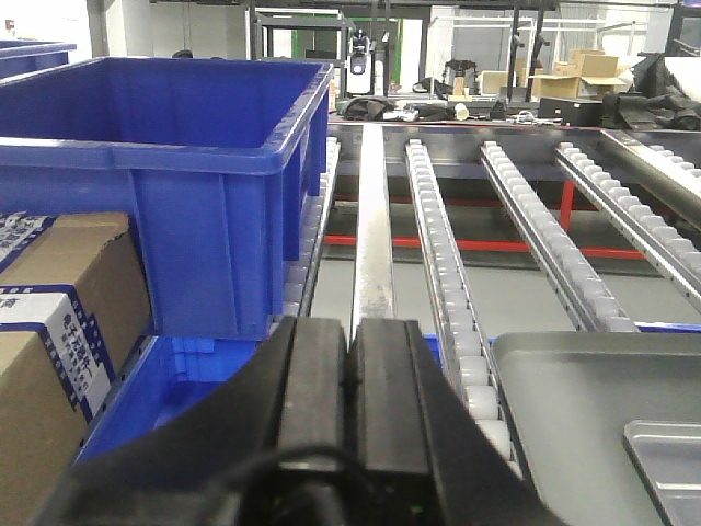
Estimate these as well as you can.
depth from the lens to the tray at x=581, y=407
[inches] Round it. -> That's 17 inches.
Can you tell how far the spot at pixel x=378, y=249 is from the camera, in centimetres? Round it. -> The camera is 60 centimetres from the spot at pixel x=378, y=249.
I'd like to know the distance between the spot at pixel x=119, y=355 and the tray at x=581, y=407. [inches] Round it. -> roughly 14 inches
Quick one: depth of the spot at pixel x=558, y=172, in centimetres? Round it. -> I'd estimate 111 centimetres.
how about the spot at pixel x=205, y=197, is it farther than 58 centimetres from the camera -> Nope
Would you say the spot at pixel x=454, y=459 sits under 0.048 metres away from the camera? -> Nope
